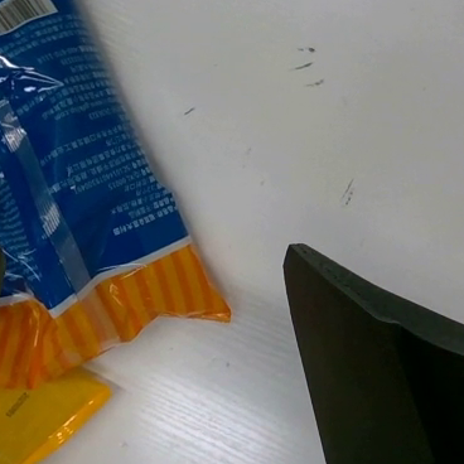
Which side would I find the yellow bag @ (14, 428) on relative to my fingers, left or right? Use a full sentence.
Relative to the gripper, the yellow bag @ (14, 428) is on the left.
